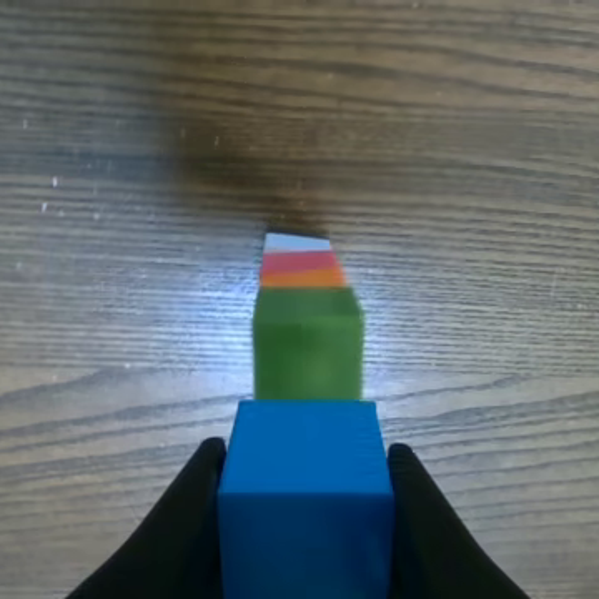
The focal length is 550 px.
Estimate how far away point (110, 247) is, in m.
0.222
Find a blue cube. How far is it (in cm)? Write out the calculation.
Position in the image: (303, 491)
Endpoints: (218, 499), (393, 499)
Size in the image = 393 - 218 = 175 px
Real size ≈ 2.5 cm
Depth = focal length * real size / size in the image = 550 * 2.5 / 175 = 7.9 cm
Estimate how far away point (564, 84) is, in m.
0.209
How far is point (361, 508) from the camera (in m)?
0.077
